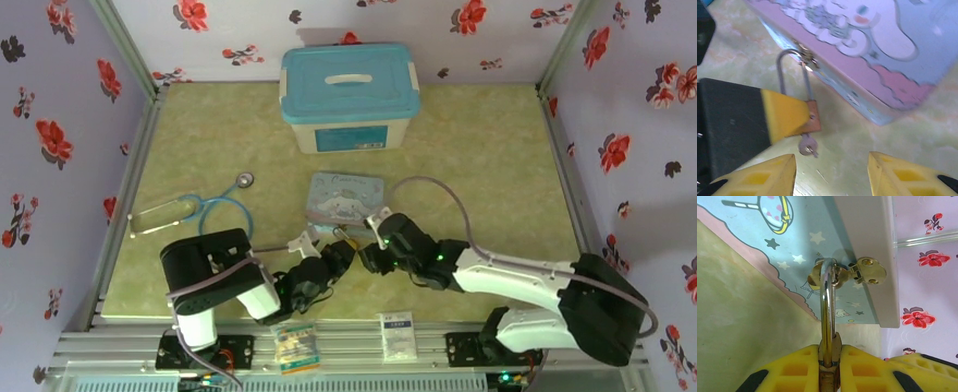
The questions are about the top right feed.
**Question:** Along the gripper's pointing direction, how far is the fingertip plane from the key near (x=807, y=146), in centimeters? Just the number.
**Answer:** 4

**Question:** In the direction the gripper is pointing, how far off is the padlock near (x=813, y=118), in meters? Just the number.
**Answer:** 0.04

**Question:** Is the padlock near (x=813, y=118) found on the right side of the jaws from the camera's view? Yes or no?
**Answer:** no

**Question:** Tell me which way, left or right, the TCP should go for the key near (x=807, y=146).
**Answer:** left

